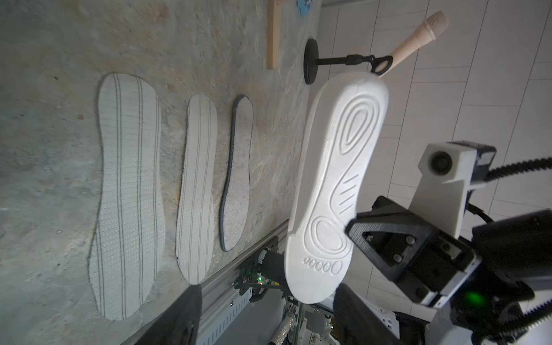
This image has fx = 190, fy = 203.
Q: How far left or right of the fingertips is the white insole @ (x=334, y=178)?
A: 5.7 cm to the right
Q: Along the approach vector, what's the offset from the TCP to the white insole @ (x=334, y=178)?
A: 8.7 cm
